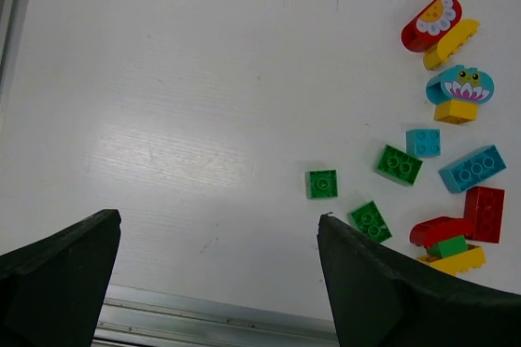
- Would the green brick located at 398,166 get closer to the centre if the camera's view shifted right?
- yes
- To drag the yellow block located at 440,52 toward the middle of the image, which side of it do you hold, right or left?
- left
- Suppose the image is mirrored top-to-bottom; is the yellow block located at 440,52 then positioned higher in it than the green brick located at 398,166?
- no
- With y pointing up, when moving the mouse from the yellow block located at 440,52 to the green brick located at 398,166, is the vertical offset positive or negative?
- negative
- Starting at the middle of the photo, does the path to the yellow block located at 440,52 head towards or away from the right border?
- towards
